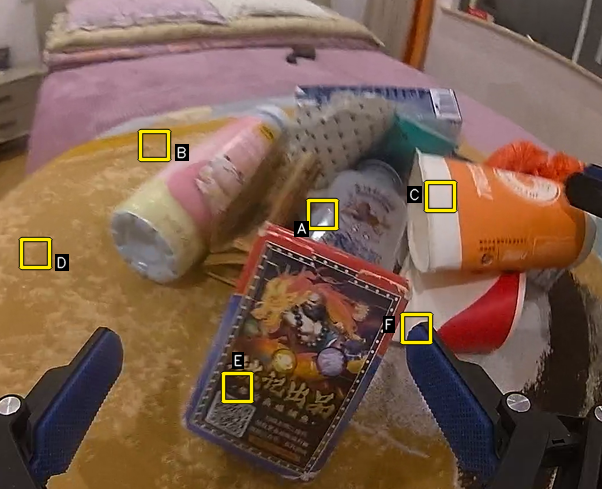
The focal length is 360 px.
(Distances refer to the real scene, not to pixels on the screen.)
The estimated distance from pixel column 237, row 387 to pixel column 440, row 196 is 13.0cm.
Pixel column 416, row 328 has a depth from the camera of 11.0cm.
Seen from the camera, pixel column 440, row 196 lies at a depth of 17.0cm.
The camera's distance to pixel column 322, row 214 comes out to 17.7cm.
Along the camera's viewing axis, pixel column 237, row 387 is 12.3cm out.
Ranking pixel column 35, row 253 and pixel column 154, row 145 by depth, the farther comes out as pixel column 154, row 145.
